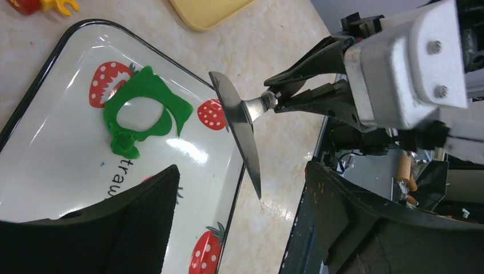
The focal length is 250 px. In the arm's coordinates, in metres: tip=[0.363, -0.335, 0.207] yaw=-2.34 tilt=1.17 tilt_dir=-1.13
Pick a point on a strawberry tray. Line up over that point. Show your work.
Strawberry tray: at (64, 172)
Where the gripper would land: (144, 173)
Offset right in the image ≈ -0.079 m
Offset up in the image ≈ -0.001 m
Image right, in the arm's axes = (cos(yaw), sin(yaw)) = (cos(-2.34), sin(-2.34)) = (-0.696, -0.718)
Image up, in the arm's axes = (-sin(yaw), cos(yaw)) = (0.718, -0.696)
Move = offset right * image right + offset up * image up = -0.079 * (-0.696, -0.718) + (-0.001) * (0.718, -0.696) = (0.054, 0.057) m
Target = tip + move = (0.363, -0.335) + (0.054, 0.057) = (0.417, -0.278) m
Length of the move = sqrt(0.054^2 + 0.057^2) = 0.079 m
Lined up before the move (within 0.02 m)? 0.079 >= 0.02, so no
